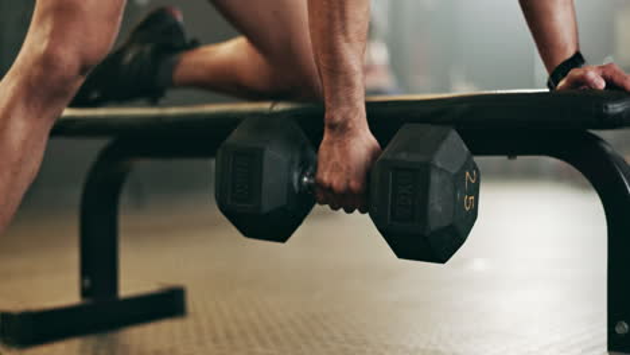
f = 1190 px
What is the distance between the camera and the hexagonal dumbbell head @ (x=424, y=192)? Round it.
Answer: 5ft
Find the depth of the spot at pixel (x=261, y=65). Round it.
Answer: 7ft
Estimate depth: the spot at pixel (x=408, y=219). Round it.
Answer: 5ft
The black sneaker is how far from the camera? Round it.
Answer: 7ft
